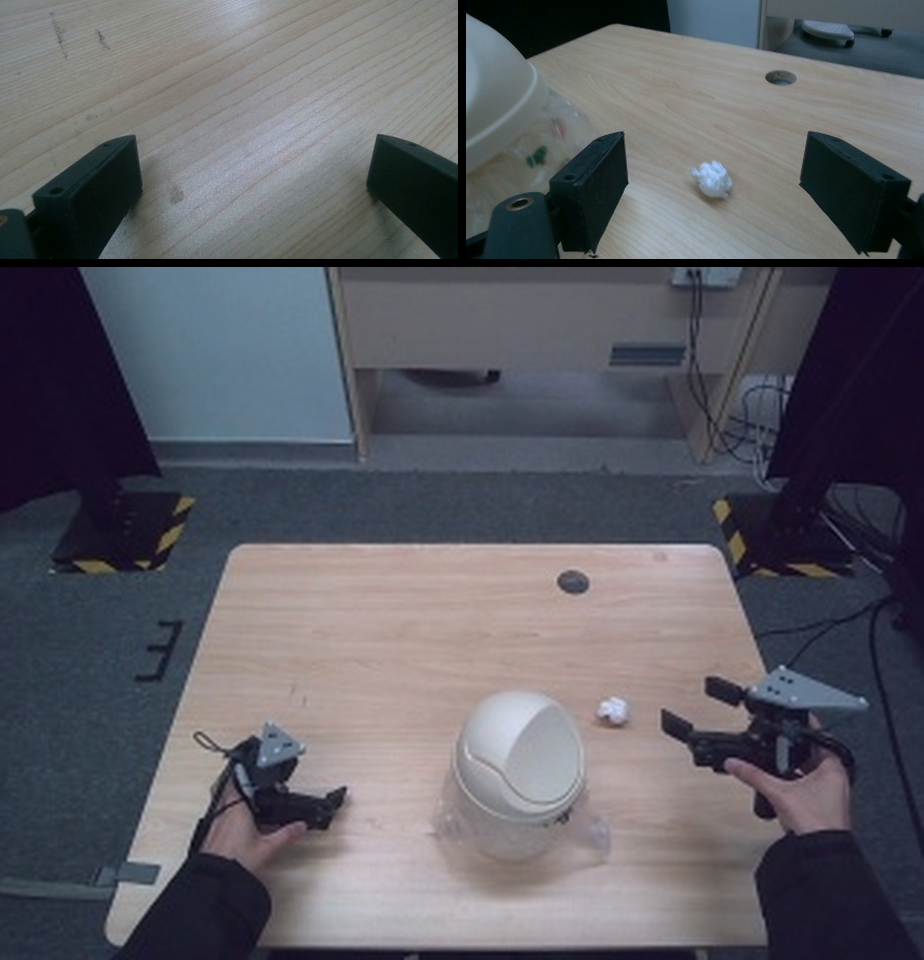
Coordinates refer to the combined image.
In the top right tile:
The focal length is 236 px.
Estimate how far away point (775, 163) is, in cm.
25.7
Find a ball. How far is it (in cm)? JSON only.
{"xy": [712, 179], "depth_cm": 21.8}
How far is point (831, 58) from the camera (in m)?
1.555
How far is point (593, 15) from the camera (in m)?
1.284
